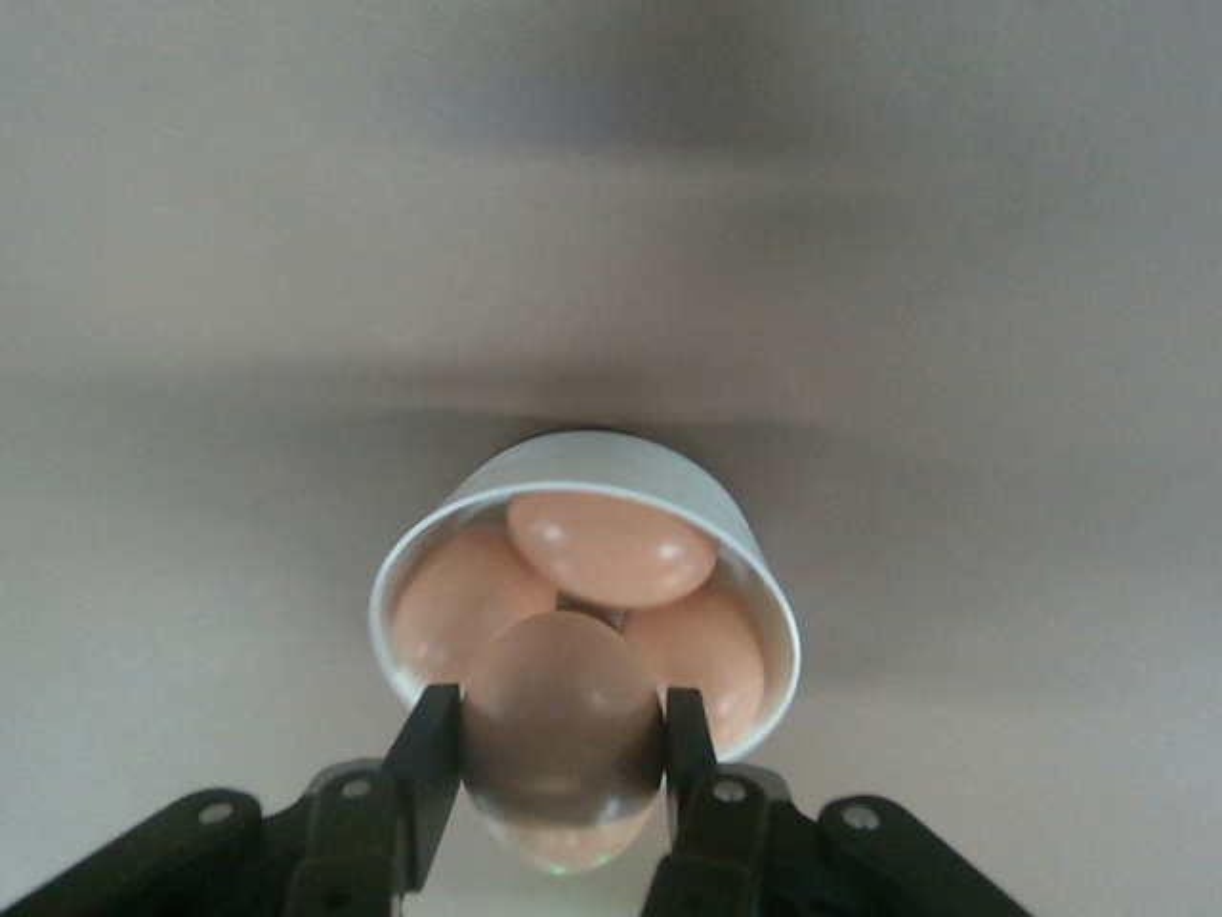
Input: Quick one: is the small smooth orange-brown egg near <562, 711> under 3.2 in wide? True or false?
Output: True
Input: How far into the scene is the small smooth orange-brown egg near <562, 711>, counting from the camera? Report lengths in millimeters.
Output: About 142 mm from the camera.
